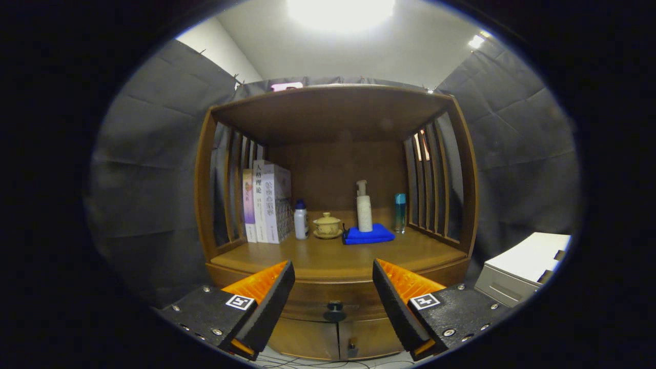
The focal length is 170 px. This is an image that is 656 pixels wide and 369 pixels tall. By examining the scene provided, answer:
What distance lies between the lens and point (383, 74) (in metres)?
1.803

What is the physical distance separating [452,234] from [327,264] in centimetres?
32.3

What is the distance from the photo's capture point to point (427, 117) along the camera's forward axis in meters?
0.348

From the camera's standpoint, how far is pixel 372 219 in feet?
1.983

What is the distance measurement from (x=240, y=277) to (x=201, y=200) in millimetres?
197

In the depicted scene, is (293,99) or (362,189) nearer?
(293,99)

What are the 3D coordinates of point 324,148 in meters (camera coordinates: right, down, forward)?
(-0.031, -0.183, 0.614)

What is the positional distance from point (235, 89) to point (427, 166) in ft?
5.362

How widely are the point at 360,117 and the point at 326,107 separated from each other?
0.326 feet

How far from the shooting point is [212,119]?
0.941 feet

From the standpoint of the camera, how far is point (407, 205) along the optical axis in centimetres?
58.4

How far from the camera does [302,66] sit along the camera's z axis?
1.881 m

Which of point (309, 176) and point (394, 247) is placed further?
point (309, 176)

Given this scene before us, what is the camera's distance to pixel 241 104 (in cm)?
27.3

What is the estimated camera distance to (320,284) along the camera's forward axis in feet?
0.803

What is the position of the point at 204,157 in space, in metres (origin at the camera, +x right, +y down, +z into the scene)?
(-0.276, -0.085, 0.277)

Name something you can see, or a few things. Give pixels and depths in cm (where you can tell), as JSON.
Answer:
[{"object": "white box", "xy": [523, 267]}, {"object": "teal bottle", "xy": [400, 211], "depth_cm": 50.9}, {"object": "white bottle", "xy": [301, 219], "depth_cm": 48.4}, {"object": "dark round knob", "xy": [334, 307]}, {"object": "countertop", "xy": [333, 258], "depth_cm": 34.5}, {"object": "saucer", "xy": [328, 237], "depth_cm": 48.8}]

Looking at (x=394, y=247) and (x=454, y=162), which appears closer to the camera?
(x=394, y=247)
